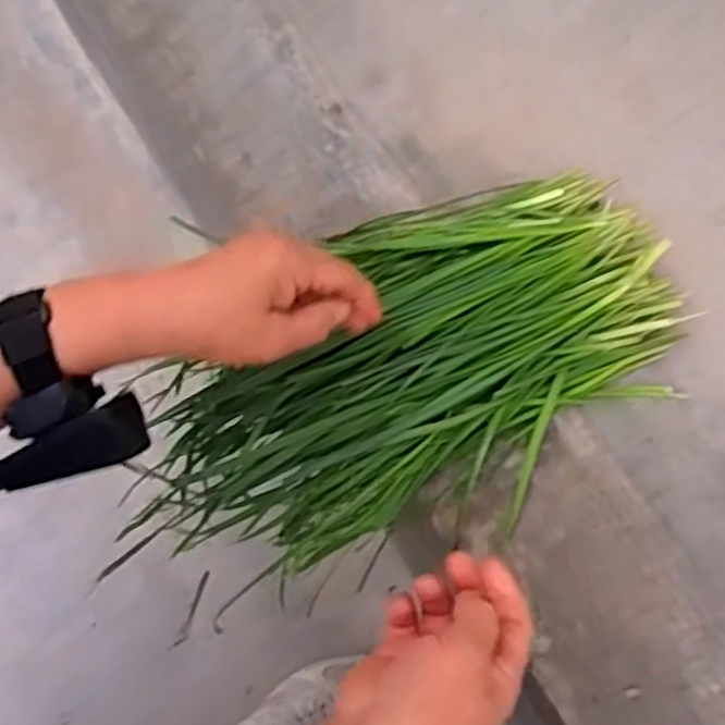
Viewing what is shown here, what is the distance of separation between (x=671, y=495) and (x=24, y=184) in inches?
33.63

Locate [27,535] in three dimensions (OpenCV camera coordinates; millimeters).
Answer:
(-343, 177, 798)

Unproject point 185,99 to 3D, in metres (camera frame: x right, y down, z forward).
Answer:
(-0.129, -0.192, 0.568)

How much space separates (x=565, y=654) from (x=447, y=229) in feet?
0.855

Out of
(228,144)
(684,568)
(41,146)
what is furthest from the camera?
(41,146)

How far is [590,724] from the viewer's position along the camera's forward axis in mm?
427

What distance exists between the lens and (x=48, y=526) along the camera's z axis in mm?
802

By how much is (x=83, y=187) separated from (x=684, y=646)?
2.774 ft

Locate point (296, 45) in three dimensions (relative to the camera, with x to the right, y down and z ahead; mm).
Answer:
(-51, -244, 598)

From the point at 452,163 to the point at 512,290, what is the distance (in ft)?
0.453

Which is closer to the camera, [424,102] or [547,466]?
[547,466]

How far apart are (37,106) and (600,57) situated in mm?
756

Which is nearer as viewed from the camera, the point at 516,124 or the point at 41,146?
the point at 516,124

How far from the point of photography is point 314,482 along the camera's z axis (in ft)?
1.532

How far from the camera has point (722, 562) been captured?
460mm

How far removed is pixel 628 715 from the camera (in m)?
0.430

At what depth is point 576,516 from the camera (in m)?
0.468

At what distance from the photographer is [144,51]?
59.5 centimetres

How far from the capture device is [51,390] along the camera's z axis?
35.3cm

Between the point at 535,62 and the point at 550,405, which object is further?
the point at 535,62

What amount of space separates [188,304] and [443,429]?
17.2 cm

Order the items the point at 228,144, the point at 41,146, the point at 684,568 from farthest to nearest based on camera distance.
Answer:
the point at 41,146 > the point at 228,144 > the point at 684,568

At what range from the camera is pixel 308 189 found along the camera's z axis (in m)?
0.549
